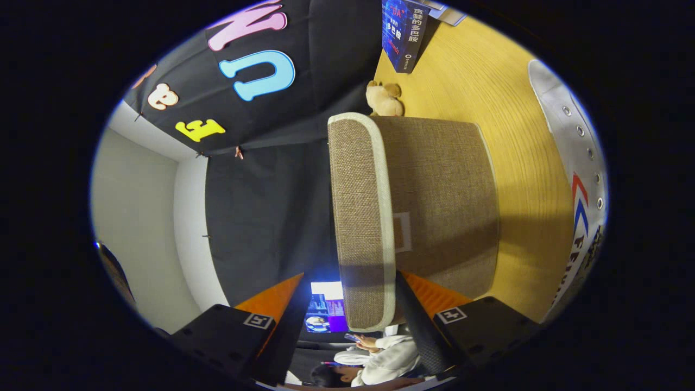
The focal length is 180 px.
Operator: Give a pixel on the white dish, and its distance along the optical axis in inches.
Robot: Not in the image
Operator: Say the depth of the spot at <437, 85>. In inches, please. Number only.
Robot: 9.2
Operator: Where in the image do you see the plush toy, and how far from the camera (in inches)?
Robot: <384, 99>, 16.4 in
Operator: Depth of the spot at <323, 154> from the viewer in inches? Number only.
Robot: 43.7
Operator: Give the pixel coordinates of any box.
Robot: <434, 206>
